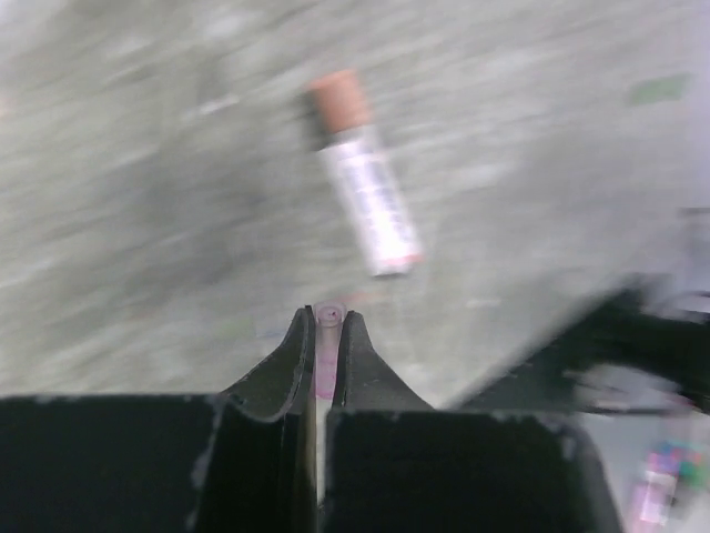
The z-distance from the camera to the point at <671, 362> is 0.395 m.
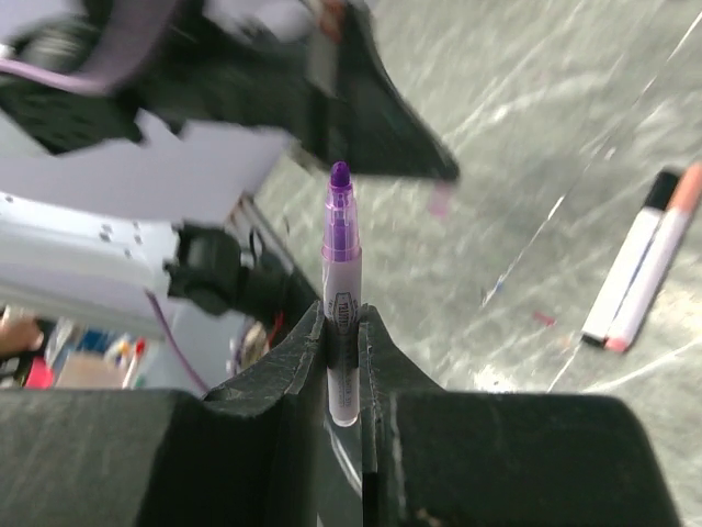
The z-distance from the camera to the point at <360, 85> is 0.256 m.
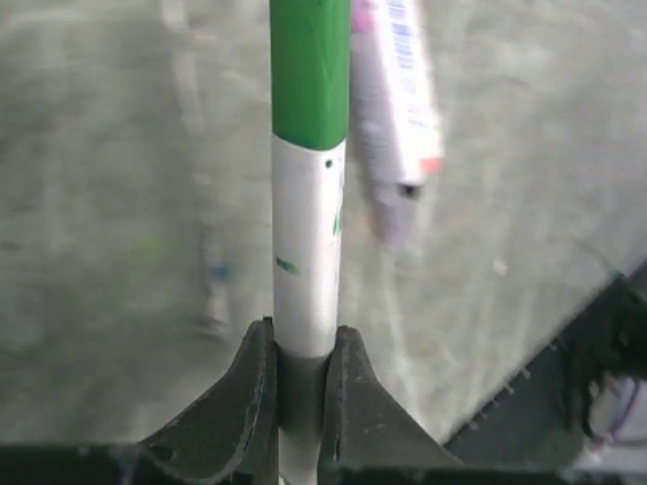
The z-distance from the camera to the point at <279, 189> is 0.104 m.
